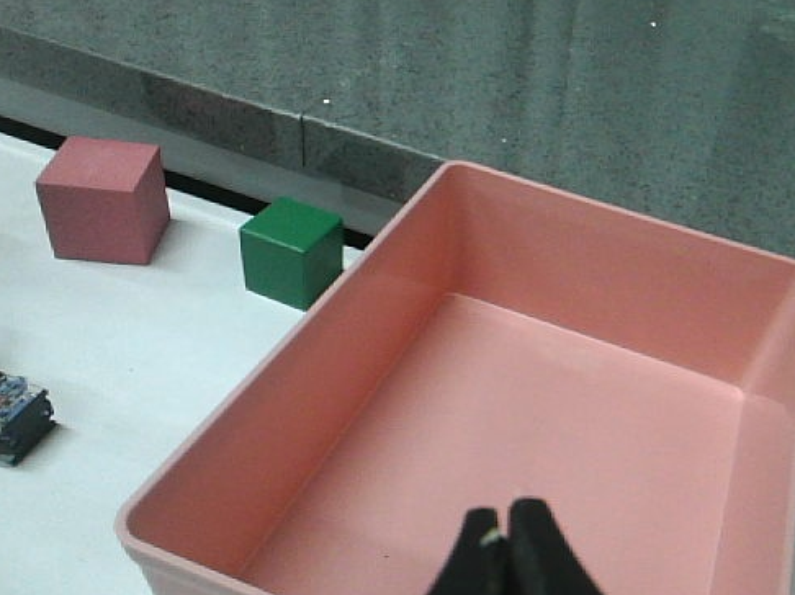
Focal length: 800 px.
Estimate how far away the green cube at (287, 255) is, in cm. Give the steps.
Actual span ≈ 6.5 cm
Edge pixels: (273, 298), (305, 205)
Apparent span = √((305 - 273)² + (298 - 205)²) = 98 px
Depth = focal length · actual span / apparent span = 800 · 6.5 / 98 = 53.1 cm
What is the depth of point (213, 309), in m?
0.527
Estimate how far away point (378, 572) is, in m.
0.391
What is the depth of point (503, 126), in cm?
57.1
